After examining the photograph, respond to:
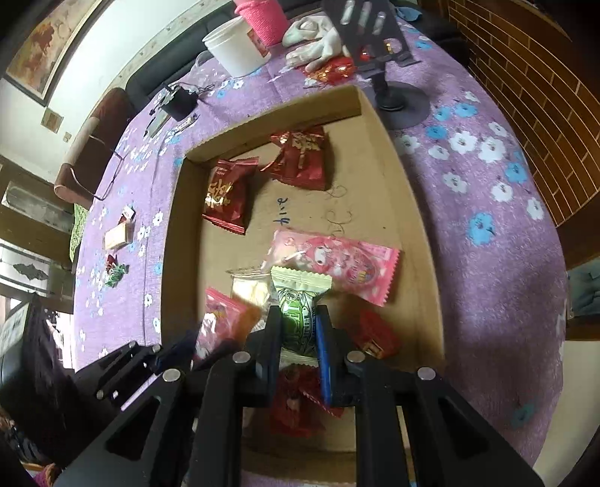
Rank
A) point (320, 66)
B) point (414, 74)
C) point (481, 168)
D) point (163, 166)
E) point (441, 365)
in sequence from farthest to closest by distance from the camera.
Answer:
point (163, 166), point (320, 66), point (414, 74), point (481, 168), point (441, 365)

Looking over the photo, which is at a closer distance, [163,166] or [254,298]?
[254,298]

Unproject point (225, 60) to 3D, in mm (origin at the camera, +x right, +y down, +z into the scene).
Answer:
(-126, -332, 282)

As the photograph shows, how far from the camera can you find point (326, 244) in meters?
0.15

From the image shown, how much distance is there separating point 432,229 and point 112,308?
0.45 meters

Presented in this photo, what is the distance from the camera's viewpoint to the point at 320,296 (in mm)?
114

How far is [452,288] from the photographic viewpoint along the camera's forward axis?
0.13 metres

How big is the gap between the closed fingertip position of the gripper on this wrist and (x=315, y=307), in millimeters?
21

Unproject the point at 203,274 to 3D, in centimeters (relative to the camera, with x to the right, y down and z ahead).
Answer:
(-9.5, 2.3, 21.4)

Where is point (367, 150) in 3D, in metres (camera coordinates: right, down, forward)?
(0.061, -0.090, 0.182)

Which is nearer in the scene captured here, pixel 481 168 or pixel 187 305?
pixel 481 168

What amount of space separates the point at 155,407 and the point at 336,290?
131mm

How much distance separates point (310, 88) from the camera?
0.23m

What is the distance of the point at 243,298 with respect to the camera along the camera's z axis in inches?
6.86

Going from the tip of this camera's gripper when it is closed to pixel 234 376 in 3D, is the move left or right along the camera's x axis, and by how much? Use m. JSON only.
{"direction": "left", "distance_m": 0.022}

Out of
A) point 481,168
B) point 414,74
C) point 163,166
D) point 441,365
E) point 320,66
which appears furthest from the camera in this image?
point 163,166

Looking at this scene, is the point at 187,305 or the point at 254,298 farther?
the point at 187,305

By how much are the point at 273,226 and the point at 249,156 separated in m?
0.10

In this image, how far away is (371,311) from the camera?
140 mm

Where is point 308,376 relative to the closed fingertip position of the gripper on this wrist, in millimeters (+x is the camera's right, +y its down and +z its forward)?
(6, 44, 4)

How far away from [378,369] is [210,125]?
359 millimetres

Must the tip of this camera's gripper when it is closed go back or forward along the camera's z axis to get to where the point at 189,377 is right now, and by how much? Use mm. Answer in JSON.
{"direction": "back", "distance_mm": 60}

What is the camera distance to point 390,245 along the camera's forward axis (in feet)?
0.51

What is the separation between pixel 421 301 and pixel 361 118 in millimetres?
176

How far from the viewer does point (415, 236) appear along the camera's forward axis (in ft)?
0.41

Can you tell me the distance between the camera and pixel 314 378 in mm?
132

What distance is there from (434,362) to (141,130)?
762 mm
